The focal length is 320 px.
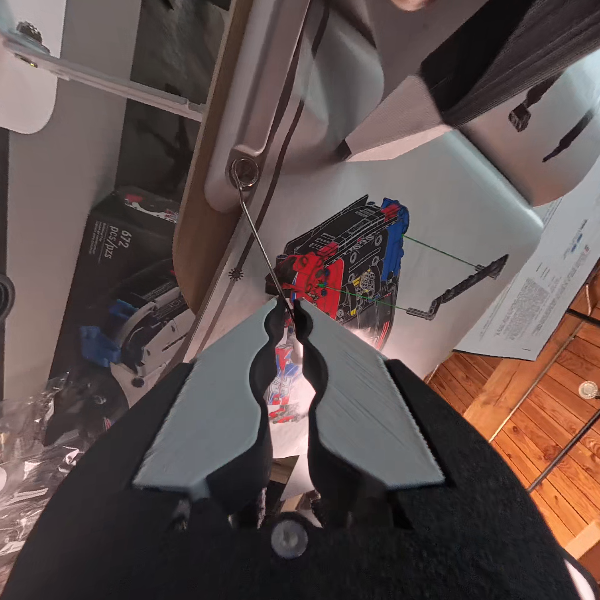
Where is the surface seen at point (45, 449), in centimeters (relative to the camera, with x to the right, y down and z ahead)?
(-25.1, 14.8, 29.6)

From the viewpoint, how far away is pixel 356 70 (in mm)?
127

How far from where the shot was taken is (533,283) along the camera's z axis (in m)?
0.301

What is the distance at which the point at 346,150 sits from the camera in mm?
130

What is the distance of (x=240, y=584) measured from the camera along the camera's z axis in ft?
0.138

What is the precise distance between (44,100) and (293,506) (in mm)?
509

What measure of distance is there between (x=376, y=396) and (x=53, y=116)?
31.0cm

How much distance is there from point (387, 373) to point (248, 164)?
89mm

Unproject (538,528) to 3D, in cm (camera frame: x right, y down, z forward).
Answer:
(4.2, 4.1, 5.4)

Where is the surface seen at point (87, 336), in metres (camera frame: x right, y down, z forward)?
(-0.226, 0.040, 0.334)

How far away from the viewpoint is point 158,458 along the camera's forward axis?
6.4 centimetres

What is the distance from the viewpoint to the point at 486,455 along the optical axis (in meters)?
0.067

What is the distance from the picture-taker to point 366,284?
17.2 cm

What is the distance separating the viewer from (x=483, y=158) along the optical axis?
6.86 inches

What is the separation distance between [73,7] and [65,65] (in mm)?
118

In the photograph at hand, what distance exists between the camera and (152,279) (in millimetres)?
335
